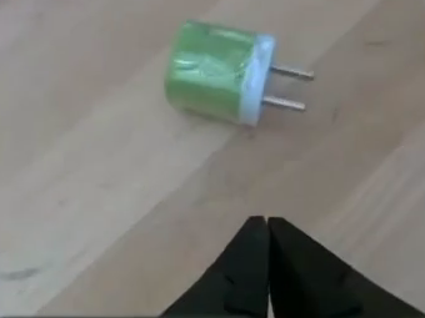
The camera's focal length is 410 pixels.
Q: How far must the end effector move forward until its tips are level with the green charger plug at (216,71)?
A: 4.2 cm
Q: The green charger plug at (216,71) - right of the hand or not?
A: No
